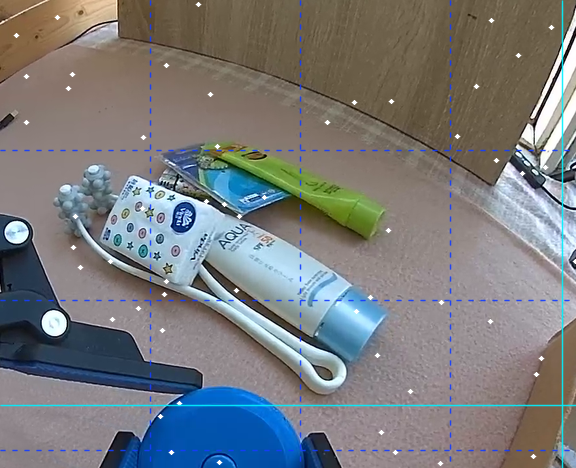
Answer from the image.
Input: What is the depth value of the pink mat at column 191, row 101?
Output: 39.5 cm
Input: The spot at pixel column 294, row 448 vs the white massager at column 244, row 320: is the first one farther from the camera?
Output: No
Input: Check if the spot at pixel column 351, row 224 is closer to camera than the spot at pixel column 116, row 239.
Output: No
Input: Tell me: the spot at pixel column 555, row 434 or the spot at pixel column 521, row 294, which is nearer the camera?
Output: The spot at pixel column 555, row 434
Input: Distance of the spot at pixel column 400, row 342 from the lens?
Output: 24.4 cm
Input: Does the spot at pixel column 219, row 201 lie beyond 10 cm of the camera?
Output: Yes
